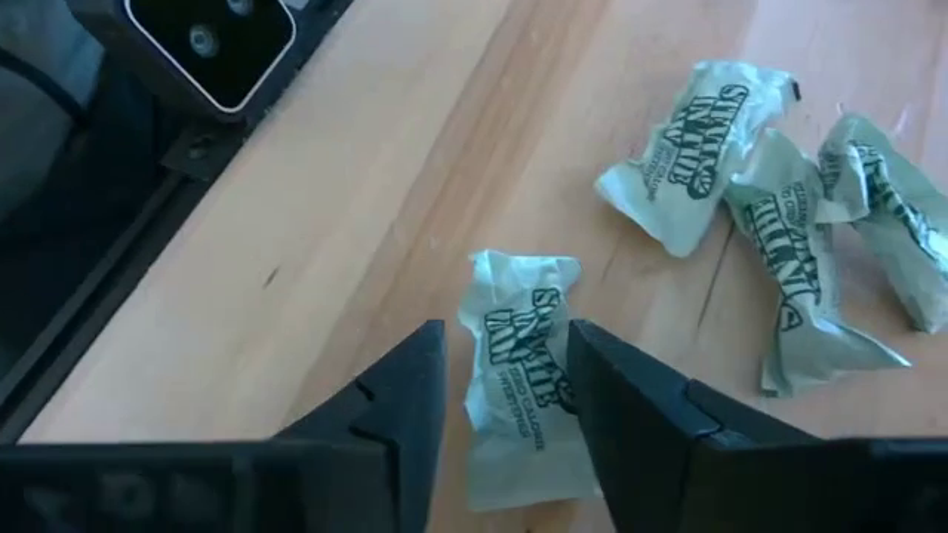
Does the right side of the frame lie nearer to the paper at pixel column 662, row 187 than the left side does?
Yes.
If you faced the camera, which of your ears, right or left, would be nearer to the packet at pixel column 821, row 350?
Left.
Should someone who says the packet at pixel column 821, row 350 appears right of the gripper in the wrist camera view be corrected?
No.
